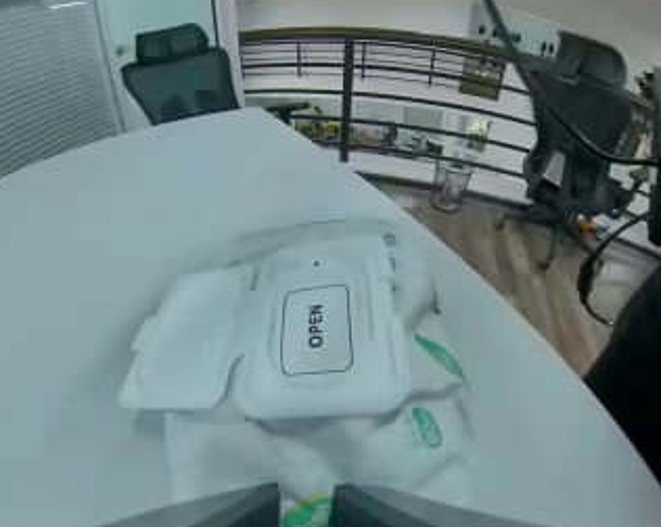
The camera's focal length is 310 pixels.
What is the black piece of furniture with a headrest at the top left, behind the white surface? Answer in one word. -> Chair
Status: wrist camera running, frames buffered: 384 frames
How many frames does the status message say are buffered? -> The status message says 384 frames are buffered.
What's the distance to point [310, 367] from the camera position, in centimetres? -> 11.4
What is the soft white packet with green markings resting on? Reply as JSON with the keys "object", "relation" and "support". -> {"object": "white packet", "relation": "on", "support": "white table"}
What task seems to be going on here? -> The gripper seems to be handling the flip-top lid of a soft white packet.
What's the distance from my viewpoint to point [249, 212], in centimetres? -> 31.4
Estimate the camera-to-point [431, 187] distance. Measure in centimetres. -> 214.7
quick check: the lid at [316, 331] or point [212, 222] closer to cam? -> lid at [316, 331]
